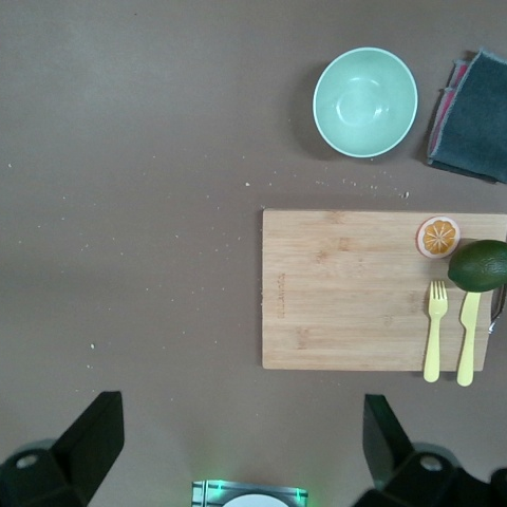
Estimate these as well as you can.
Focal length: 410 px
[request] will need to grip the blue bowl at (367, 90), how wide is it
I need it in centimetres. No need to be exact. Just the number.
[reply] 12
[request] The cutting board at (348, 275) is how far from the camera, in centimetres? No need to be exact. Just the number.
[reply] 57
